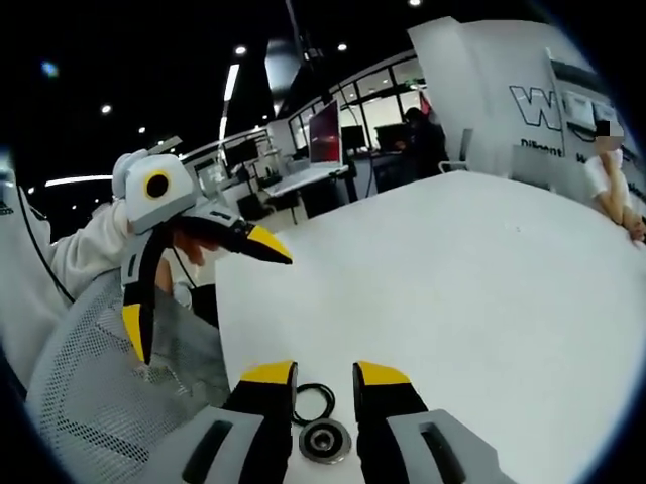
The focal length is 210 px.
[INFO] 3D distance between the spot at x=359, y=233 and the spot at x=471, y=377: 36 centimeters.
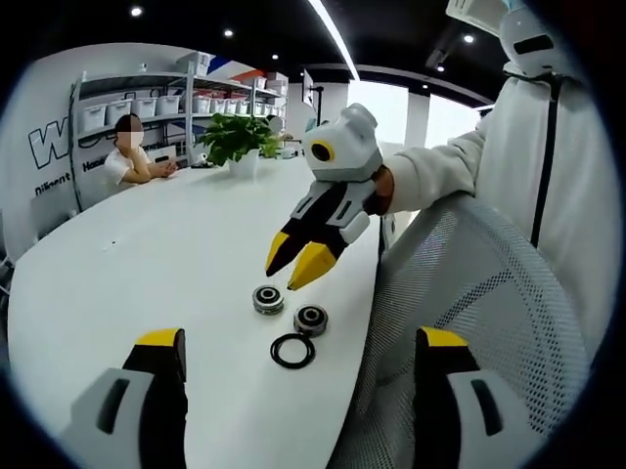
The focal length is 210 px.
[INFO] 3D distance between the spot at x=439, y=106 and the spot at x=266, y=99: 454 centimeters.
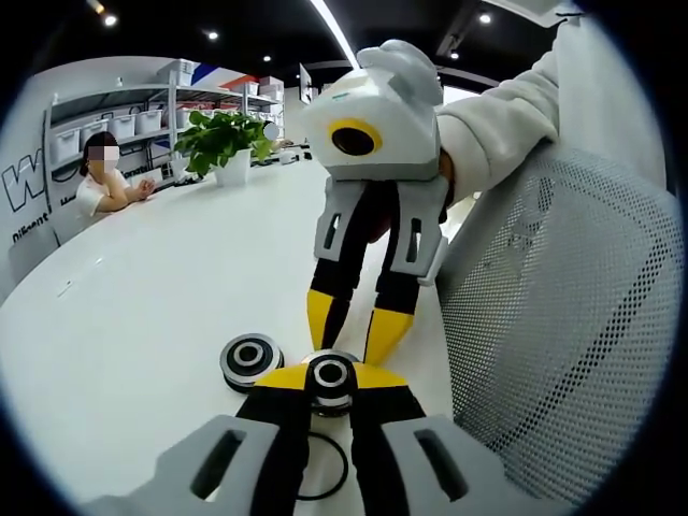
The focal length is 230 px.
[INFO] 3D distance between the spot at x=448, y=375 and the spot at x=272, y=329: 14 centimeters.
